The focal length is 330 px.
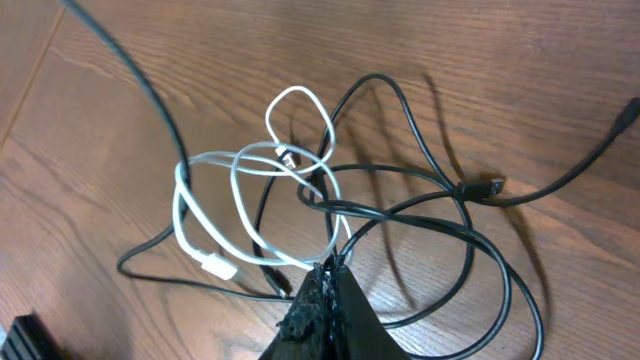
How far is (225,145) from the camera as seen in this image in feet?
1.266

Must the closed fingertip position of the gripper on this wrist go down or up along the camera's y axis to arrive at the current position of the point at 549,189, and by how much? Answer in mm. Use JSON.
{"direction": "up", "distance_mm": 27}

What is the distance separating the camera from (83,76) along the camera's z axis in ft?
1.889

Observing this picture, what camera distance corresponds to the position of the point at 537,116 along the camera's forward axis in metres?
0.248

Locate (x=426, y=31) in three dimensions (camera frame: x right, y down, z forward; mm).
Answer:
(103, -138, 303)

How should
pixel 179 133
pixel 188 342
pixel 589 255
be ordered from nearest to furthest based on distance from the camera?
1. pixel 589 255
2. pixel 188 342
3. pixel 179 133

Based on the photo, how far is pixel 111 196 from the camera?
1.527ft

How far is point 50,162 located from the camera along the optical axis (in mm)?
564

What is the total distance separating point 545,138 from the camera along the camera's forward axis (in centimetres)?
24.3

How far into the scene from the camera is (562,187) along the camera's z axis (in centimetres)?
23.2

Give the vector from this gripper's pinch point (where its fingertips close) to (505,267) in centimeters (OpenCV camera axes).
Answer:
(13.4, 2.8, 13.4)

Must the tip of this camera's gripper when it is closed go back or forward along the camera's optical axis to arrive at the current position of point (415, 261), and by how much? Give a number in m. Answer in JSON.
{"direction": "forward", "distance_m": 0.171}

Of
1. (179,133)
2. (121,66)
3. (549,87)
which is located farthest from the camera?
(121,66)

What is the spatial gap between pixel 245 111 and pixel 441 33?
0.224m

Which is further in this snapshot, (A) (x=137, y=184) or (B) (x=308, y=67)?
(A) (x=137, y=184)

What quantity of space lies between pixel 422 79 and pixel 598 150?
0.142 meters

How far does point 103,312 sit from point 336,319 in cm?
47.5

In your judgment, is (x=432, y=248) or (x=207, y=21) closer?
(x=432, y=248)

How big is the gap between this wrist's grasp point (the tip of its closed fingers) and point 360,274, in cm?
19.9

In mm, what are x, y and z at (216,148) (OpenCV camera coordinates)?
(-121, -36, 392)

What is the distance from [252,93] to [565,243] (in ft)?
1.086

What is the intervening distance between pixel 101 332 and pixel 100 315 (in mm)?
21

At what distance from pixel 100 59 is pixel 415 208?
591 mm

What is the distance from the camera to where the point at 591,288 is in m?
0.214

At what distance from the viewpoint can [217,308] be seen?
343 millimetres

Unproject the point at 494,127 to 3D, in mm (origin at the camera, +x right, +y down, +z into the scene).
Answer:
(143, -41, 260)

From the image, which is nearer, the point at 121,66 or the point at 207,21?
the point at 207,21
